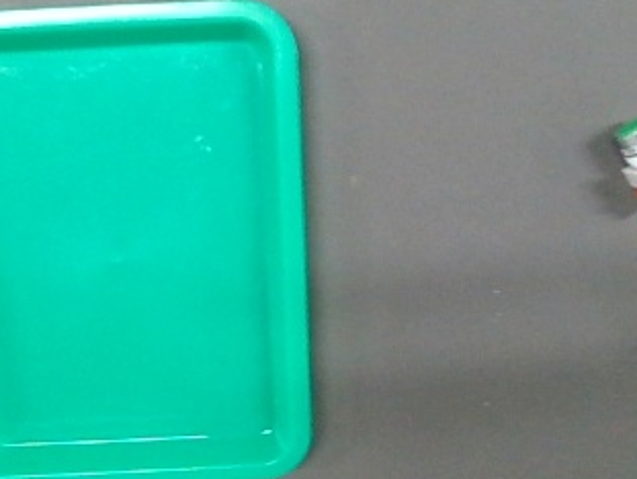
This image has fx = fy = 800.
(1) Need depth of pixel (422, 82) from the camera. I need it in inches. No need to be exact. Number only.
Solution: 22
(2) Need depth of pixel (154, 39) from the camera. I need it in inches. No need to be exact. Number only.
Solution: 21
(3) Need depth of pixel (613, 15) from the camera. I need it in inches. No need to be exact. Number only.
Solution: 22
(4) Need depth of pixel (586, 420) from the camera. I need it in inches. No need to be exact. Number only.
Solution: 24
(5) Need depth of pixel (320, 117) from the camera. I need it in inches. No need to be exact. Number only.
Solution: 22
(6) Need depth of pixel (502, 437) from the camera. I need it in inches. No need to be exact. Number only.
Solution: 24
